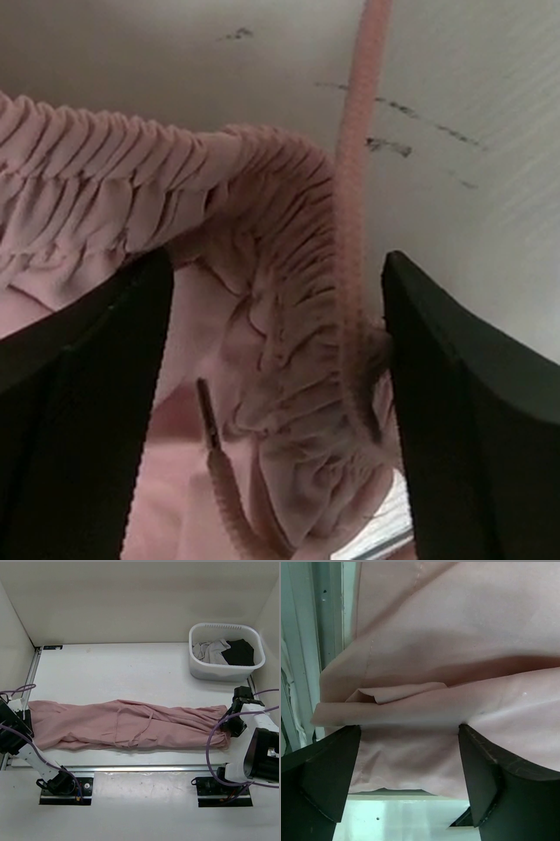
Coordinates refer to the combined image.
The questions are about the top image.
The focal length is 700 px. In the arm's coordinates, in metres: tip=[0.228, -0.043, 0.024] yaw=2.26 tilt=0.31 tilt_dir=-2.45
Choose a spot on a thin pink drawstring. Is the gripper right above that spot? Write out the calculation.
Thin pink drawstring: pixel (359, 91)
Where the gripper would land: (271, 266)
Gap right in the image ≈ 0.018 m
Gap up in the image ≈ 0.033 m
Image right, in the arm's axes = (cos(yaw), sin(yaw)) = (cos(2.26), sin(2.26)) = (-0.636, 0.772)
Image up, in the arm's axes = (-sin(yaw), cos(yaw)) = (-0.772, -0.636)
Move = gap right × image right + gap up × image up = 0.018 × (-0.636, 0.772) + 0.033 × (-0.772, -0.636) = (-0.037, -0.007) m
Target = tip + move = (0.228, -0.043) + (-0.037, -0.007) = (0.191, -0.050) m
Length of the move = √((-0.037)² + (-0.007)²) = 0.038 m
Lined up (within 0.02 m)? 0.038 ≥ 0.02, so no
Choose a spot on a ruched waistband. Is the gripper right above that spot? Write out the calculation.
Ruched waistband: pixel (7, 195)
Where the gripper would land: (271, 266)
Gap right in the image ≈ -0.044 m
Gap up in the image ≈ 0.028 m
Image right, in the arm's axes = (cos(yaw), sin(yaw)) = (cos(2.26), sin(2.26)) = (-0.636, 0.772)
Image up, in the arm's axes = (-sin(yaw), cos(yaw)) = (-0.772, -0.636)
Move = gap right × image right + gap up × image up = -0.044 × (-0.636, 0.772) + 0.028 × (-0.772, -0.636) = (0.006, -0.052) m
Target = tip + move = (0.228, -0.043) + (0.006, -0.052) = (0.234, -0.095) m
Length of the move = √(0.006² + (-0.052)²) = 0.052 m
Lined up (within 0.02 m)? 0.052 ≥ 0.02, so no
